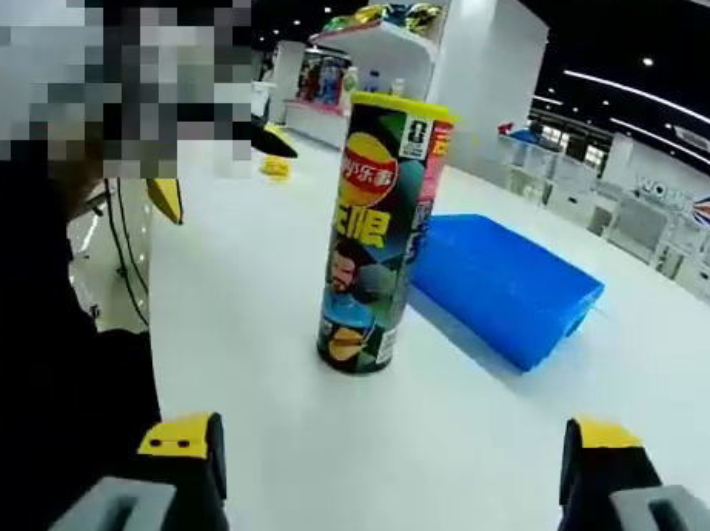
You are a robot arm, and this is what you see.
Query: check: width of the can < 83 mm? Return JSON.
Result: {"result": true}
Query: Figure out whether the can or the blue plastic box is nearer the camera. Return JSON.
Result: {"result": "can"}
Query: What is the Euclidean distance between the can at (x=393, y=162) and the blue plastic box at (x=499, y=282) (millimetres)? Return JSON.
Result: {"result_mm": 180}
